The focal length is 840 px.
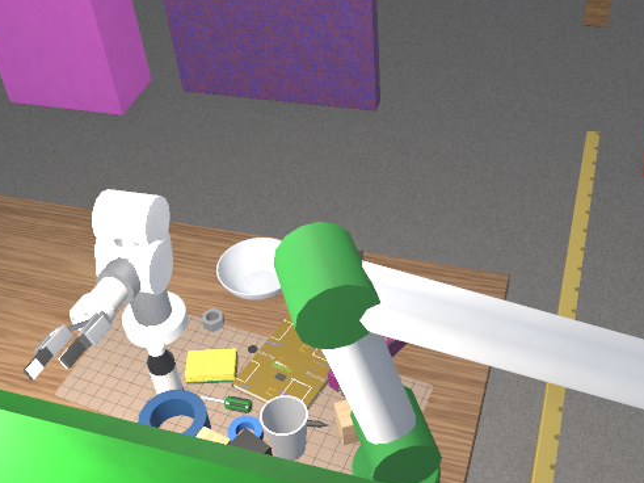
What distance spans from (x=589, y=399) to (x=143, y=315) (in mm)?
1205

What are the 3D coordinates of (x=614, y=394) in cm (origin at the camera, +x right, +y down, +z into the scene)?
(33.8, 17.7, 98.3)

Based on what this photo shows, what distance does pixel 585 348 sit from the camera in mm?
971

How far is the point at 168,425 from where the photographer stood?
143.3 cm

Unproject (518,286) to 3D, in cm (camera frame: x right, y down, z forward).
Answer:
(56.9, 13.2, 245.6)

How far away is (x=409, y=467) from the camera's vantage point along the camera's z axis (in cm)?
121.0

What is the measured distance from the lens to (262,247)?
1705 millimetres

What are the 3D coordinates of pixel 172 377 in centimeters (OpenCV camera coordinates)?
(-25.6, 23.3, 142.8)

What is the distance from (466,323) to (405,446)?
0.287m

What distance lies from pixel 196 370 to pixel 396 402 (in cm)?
47.4

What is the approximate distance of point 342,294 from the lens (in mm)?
941

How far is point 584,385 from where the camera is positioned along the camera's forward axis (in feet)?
3.221

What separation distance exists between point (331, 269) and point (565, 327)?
281mm

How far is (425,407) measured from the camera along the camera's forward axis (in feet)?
4.674

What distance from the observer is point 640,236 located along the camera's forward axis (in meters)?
2.571

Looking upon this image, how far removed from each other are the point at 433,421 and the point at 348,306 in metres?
0.524

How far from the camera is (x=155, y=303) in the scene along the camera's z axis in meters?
1.528

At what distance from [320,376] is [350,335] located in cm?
50.1
